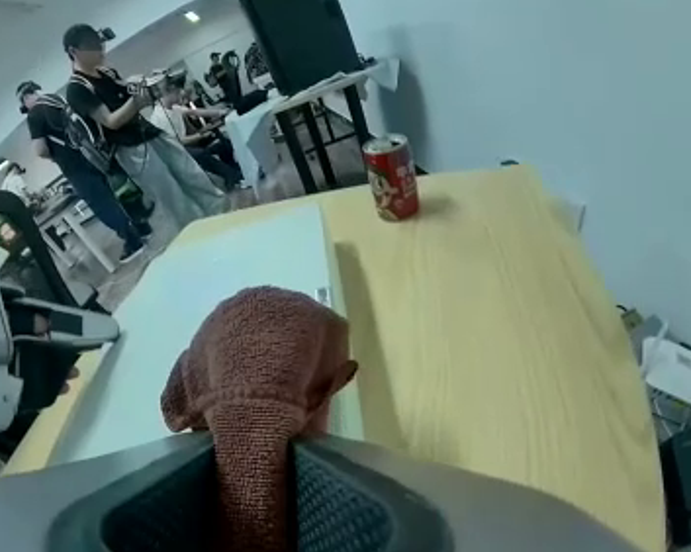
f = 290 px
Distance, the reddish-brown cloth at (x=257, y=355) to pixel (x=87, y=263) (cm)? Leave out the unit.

378.2

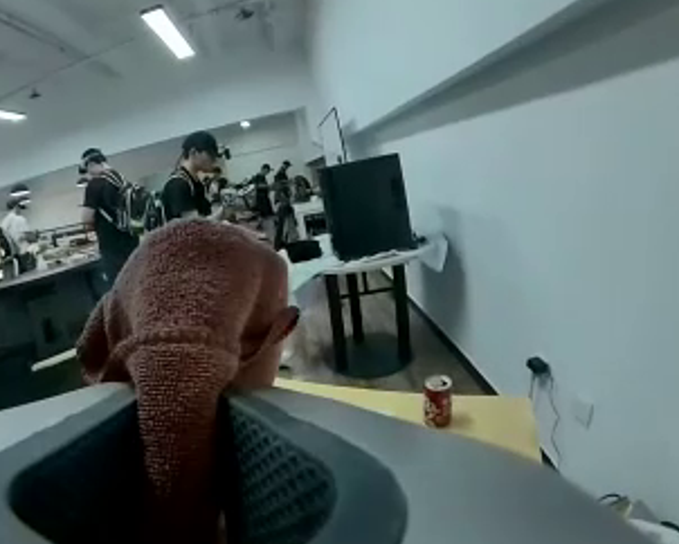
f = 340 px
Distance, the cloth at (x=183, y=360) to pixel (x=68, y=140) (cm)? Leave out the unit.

584.2

